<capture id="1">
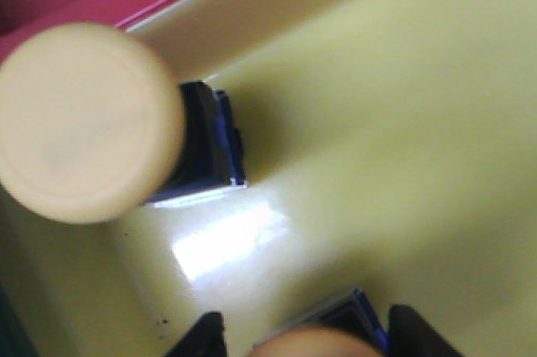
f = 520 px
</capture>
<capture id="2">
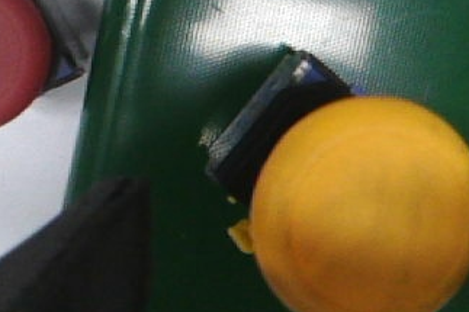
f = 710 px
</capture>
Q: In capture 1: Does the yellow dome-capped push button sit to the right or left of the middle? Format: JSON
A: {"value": "left"}
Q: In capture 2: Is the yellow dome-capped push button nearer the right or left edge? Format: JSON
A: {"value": "right"}
